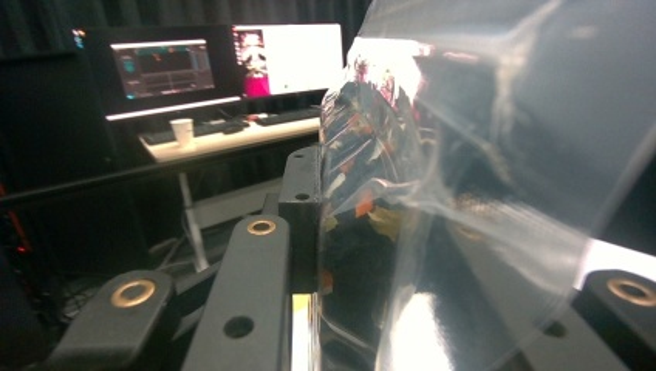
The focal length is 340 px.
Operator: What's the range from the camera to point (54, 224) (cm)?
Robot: 157.1
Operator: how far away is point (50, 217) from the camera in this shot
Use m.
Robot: 1.553
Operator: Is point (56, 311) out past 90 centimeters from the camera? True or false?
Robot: true
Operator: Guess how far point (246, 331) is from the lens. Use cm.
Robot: 5.5
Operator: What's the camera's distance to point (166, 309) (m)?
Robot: 0.057
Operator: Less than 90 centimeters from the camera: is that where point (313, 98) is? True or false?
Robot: false
